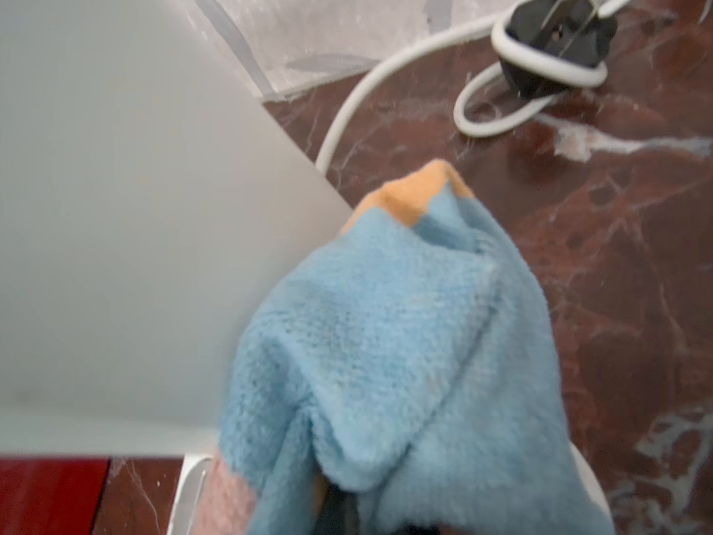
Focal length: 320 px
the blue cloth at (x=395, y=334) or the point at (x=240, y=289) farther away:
point at (x=240, y=289)
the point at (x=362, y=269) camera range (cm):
7.2
